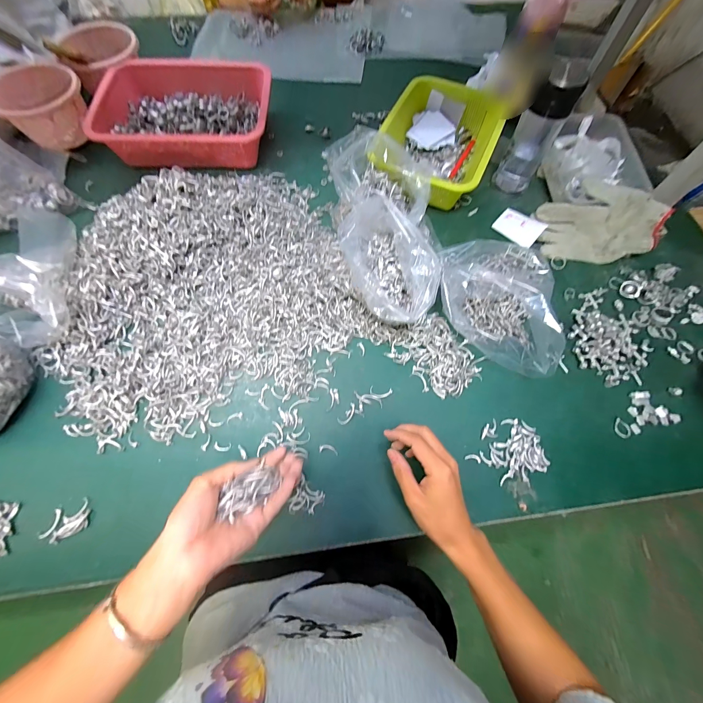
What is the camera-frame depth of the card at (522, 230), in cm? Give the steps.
Opposite edges: (497, 217), (538, 238)
Real size parallel to the image plane ≈ 8.0 cm
Size in the image = √((538 - 497)² + (238 - 217)²) = 46 px
Focal length ≈ 330 px
Depth = focal length · real size / size in the image = 330 · 8.0 / 46 = 57.4 cm
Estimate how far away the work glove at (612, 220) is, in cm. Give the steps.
Opposite edges: (534, 216), (663, 228)
Real size parallel to the image plane ≈ 21.6 cm
Size in the image = √((663 - 534)² + (228 - 216)²) = 130 px
Depth = focal length · real size / size in the image = 330 · 21.6 / 130 = 54.8 cm
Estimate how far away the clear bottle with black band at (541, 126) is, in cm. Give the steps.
Opposite edges: (578, 58), (500, 190)
Real size parallel to the image plane ≈ 24.9 cm
Size in the image = √((578 - 500)² + (190 - 58)²) = 153 px
Depth = focal length · real size / size in the image = 330 · 24.9 / 153 = 53.7 cm
